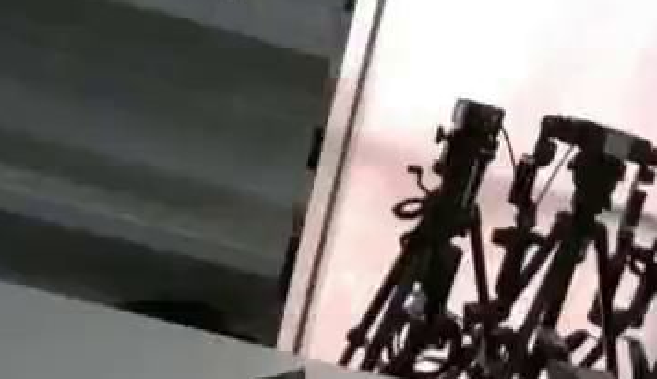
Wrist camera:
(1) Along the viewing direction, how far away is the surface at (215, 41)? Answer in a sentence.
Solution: From the lens, the surface at (215, 41) is about 135.8 centimetres away.
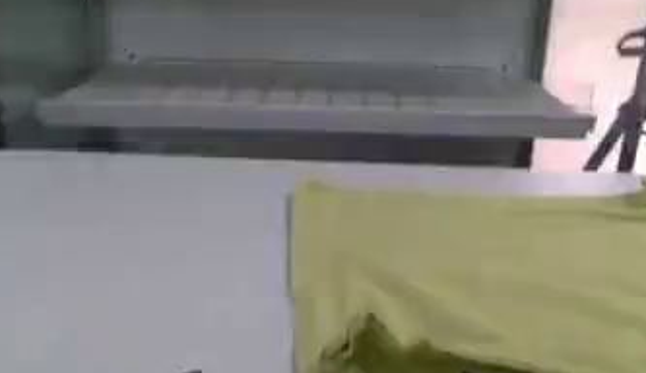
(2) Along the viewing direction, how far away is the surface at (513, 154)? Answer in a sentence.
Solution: From the lens, the surface at (513, 154) is about 140.7 centimetres away.
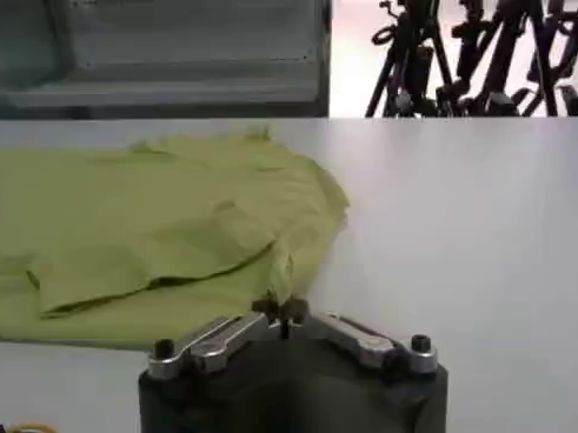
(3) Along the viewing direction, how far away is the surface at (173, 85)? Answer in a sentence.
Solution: From the lens, the surface at (173, 85) is about 110.8 centimetres away.
